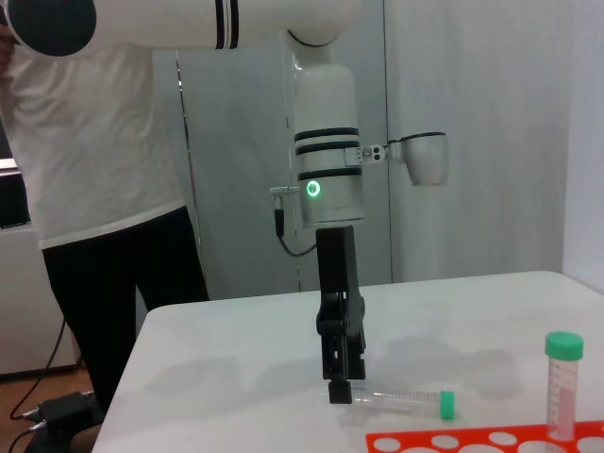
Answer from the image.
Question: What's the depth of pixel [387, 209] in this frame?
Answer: 2.28 meters

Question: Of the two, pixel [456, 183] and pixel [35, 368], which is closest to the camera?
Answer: Pixel [456, 183]

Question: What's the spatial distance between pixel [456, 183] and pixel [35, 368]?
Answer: 1.75 meters

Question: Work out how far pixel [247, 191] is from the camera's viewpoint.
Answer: 2.25 meters

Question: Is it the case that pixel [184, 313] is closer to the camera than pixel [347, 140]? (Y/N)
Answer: N

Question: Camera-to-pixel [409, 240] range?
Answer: 2.05 meters

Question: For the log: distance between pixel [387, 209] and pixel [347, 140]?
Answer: 1.80 meters

